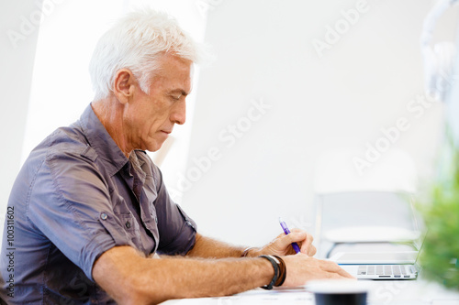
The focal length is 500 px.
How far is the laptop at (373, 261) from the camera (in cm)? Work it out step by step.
Edges: (327, 258), (417, 256)
Real span ≈ 22.9 cm
Apparent span = √((417 − 327)² + (258 − 256)²) = 90 px
Distance from the camera = focal length × real span / apparent span = 500 × 22.9 / 90 = 127.2 cm
